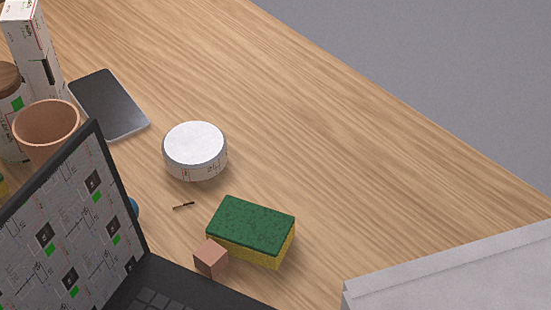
From the lens, the phone located at 109,105 is about 98.9 cm away.
Looking through the camera, the cube located at 210,258 is about 79.4 cm away.
The estimated depth of the can located at 195,151 from the camera is 89.4 cm.
Seen from the camera, the box located at 33,49 lies at a depth of 86.8 cm.
Point 19,275 appears at a camera distance of 63.3 cm.
